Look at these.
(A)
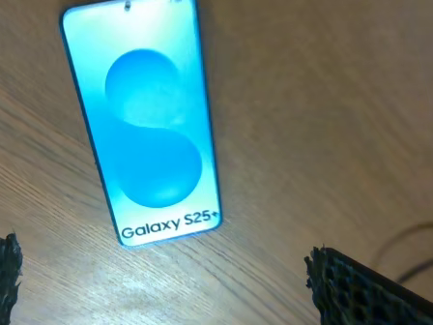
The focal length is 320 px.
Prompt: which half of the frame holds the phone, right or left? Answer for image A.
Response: left

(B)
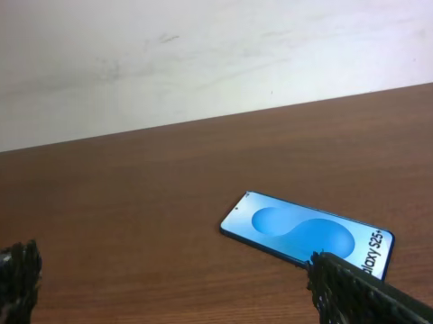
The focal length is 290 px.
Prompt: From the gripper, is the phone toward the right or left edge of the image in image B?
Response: right

